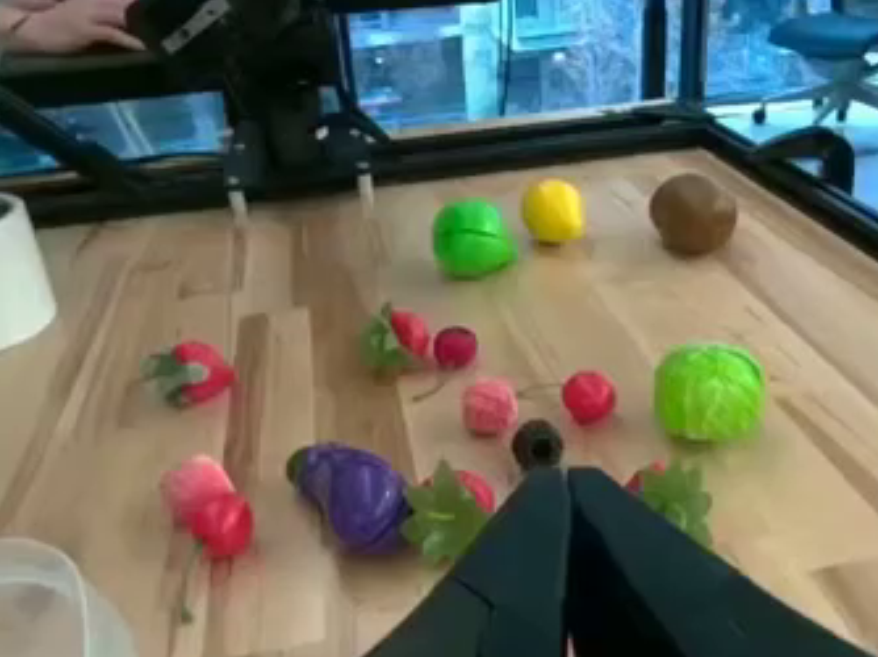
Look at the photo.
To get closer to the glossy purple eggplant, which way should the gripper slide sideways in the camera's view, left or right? left
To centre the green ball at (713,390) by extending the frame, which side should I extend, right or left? right
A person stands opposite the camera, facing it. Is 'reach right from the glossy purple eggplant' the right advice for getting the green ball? no
